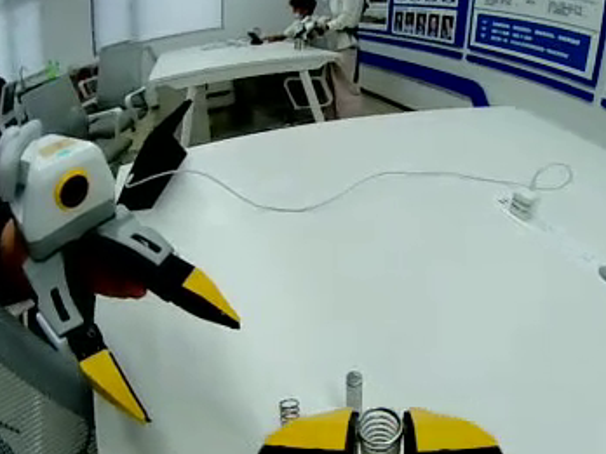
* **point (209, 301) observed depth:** 23.4 centimetres
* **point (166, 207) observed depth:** 55.9 centimetres
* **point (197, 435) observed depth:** 25.0 centimetres
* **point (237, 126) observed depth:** 301.4 centimetres
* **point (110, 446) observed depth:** 23.6 centimetres
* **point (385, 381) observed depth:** 28.1 centimetres
